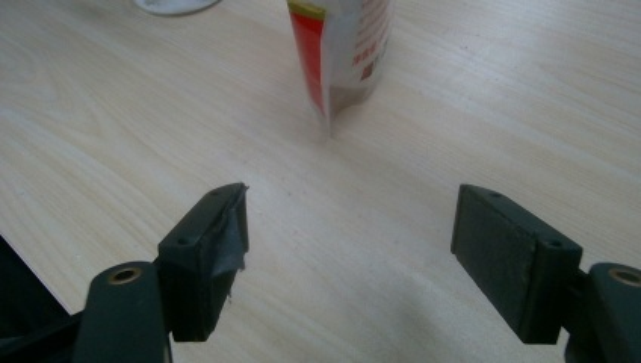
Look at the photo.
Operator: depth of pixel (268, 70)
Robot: I'd estimate 20.5cm.
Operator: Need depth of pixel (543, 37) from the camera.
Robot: The camera is 21.2cm from pixel (543, 37).
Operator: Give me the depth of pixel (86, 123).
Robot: That's 18.7cm.
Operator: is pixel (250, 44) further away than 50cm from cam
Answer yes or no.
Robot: No.
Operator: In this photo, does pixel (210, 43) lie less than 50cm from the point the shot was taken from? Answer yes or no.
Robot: Yes.
